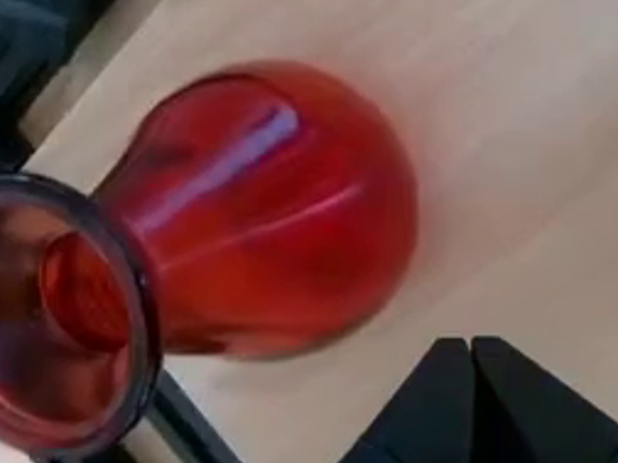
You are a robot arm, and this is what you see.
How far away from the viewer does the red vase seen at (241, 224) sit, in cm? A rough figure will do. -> 15 cm
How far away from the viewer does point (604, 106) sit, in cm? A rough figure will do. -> 17 cm
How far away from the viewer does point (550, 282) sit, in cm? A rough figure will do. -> 19 cm
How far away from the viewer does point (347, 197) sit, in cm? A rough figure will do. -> 16 cm
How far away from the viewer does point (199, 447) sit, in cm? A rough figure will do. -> 27 cm
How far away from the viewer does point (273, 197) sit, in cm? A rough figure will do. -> 16 cm
